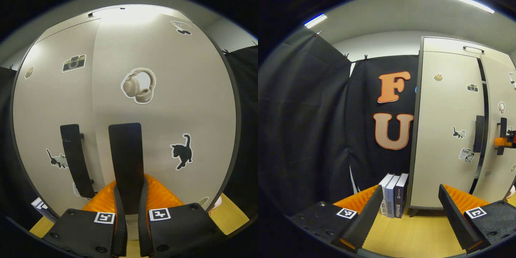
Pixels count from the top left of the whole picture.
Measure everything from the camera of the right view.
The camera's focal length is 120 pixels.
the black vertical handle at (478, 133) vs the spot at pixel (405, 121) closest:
the black vertical handle at (478, 133)
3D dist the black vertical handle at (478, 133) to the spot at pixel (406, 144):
59.3 centimeters
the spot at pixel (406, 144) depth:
85.3 centimeters
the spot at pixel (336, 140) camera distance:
88.1 centimeters
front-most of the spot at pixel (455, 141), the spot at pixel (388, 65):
the spot at pixel (455, 141)
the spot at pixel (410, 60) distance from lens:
85.1 centimeters
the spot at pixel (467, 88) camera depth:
33.2 centimeters
